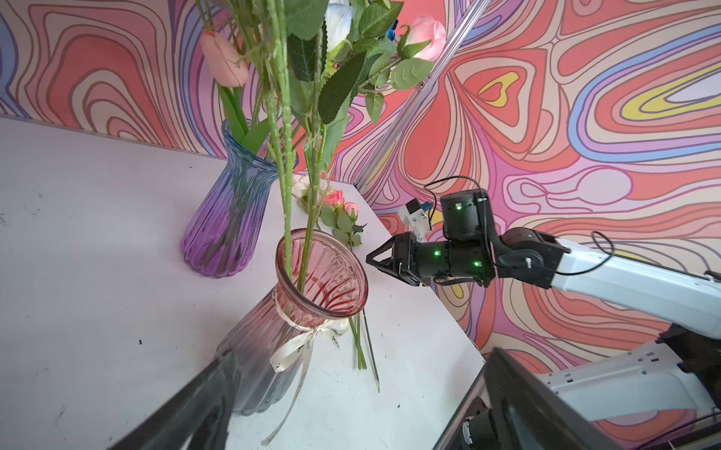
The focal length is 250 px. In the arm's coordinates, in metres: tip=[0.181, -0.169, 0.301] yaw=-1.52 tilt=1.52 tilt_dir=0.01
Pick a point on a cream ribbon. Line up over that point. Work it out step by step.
Cream ribbon: pixel (296, 349)
Going straight down, the gripper lands: below the picture
Gap right in the picture ≈ 0.026 m
Gap up in the picture ≈ 0.100 m
Picture right, in the arm's axes = (cos(yaw), sin(yaw)) = (cos(-1.52), sin(-1.52)) = (0.051, -0.999)
Picture up, in the arm's axes = (-sin(yaw), cos(yaw)) = (0.999, 0.051)
Move = gap right × picture right + gap up × picture up = 0.026 × (0.051, -0.999) + 0.100 × (0.999, 0.051) = (0.101, -0.021) m
Target = tip + move = (0.181, -0.169) + (0.101, -0.021) = (0.282, -0.190) m
Distance to move = √(0.101² + (-0.021)²) = 0.103 m
Lined up before moving (within 0.02 m)? 0.103 ≥ 0.02, so no
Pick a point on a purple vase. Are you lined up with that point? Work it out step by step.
Purple vase: pixel (223, 227)
Going straight down, the gripper lands: below the picture
Gap right in the picture ≈ -0.103 m
Gap up in the picture ≈ 0.255 m
Picture right, in the arm's axes = (cos(yaw), sin(yaw)) = (cos(-1.52), sin(-1.52)) = (0.051, -0.999)
Picture up, in the arm's axes = (-sin(yaw), cos(yaw)) = (0.999, 0.051)
Move = gap right × picture right + gap up × picture up = -0.103 × (0.051, -0.999) + 0.255 × (0.999, 0.051) = (0.249, 0.116) m
Target = tip + move = (0.181, -0.169) + (0.249, 0.116) = (0.430, -0.053) m
Distance to move = √(0.249² + 0.116²) = 0.275 m
Lined up (within 0.02 m)? 0.275 ≥ 0.02, so no
